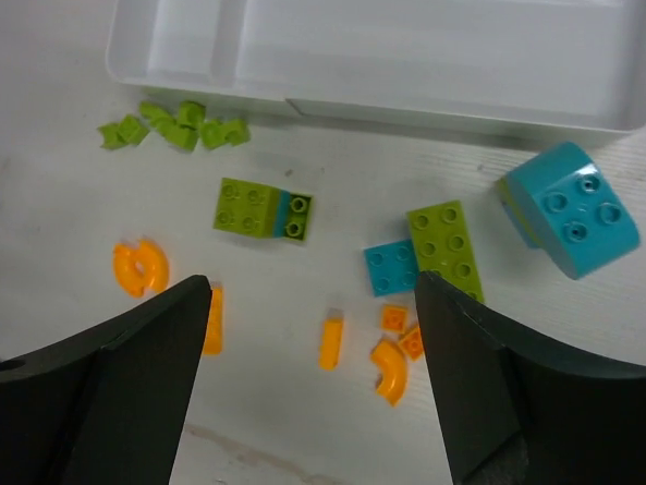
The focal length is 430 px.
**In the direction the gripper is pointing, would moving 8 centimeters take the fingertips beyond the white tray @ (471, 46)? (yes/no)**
no

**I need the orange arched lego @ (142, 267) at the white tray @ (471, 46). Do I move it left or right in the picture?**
right

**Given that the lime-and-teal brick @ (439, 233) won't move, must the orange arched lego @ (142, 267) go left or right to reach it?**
right

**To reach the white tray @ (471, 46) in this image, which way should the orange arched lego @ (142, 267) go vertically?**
up

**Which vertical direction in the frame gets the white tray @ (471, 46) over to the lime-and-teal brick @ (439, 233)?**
down

